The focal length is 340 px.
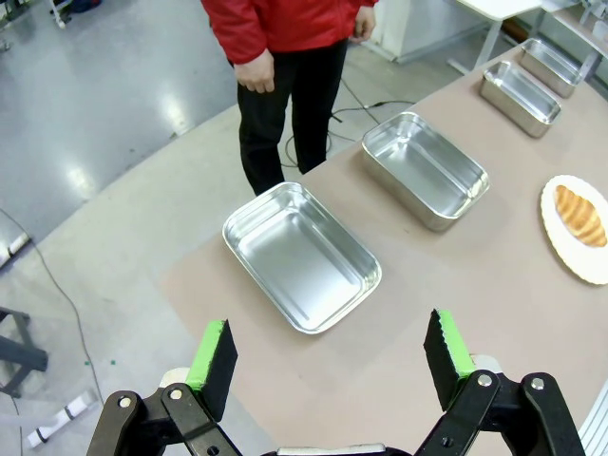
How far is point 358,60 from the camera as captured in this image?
204.5cm

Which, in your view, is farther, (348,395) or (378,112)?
(378,112)

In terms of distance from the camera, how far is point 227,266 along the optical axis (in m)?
0.456

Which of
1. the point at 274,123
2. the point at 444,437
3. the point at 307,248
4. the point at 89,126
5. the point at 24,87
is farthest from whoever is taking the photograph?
the point at 24,87

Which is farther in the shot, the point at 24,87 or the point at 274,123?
the point at 24,87

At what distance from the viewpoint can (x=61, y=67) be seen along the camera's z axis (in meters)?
2.158

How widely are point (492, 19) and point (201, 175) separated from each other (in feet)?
4.695

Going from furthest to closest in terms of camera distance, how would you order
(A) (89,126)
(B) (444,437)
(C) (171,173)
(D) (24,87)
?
(D) (24,87)
(A) (89,126)
(C) (171,173)
(B) (444,437)

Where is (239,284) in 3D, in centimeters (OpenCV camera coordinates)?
(-8.5, 6.8, 44.6)

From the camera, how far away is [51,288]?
1.343m

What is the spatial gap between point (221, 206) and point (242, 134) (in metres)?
0.499

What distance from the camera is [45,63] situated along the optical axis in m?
2.228

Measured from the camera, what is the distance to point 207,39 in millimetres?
2190

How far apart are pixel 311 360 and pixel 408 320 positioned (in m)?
0.135

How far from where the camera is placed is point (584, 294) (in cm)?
43.3

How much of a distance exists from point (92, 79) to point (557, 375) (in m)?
2.878

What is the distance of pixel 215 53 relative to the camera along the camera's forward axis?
2.100 metres

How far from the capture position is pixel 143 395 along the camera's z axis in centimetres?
114.3

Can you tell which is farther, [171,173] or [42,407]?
[171,173]

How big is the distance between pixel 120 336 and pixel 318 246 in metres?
1.187

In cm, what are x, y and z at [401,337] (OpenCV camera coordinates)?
(12.4, 13.3, 41.5)

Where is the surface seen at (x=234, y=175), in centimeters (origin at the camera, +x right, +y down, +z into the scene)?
(-33.7, -27.9, 162.6)

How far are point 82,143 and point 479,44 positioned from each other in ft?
9.726
